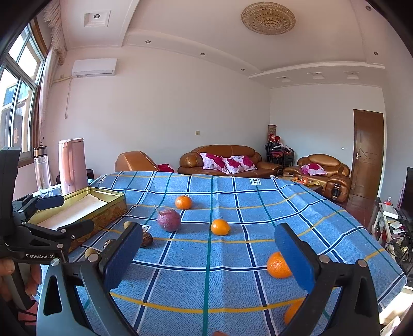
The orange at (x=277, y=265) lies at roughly 0.6 ft from the camera.
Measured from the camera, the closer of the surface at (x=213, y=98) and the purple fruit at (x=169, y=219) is the purple fruit at (x=169, y=219).
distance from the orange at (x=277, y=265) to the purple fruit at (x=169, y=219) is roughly 0.7 ft
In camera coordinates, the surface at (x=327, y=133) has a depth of 10.0 ft.
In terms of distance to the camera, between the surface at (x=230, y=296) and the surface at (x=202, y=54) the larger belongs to the surface at (x=202, y=54).
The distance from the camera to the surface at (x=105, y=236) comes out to 0.9 ft.
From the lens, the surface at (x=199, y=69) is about 9.3 ft away.
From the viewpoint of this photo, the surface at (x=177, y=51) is 7.9 ft away.
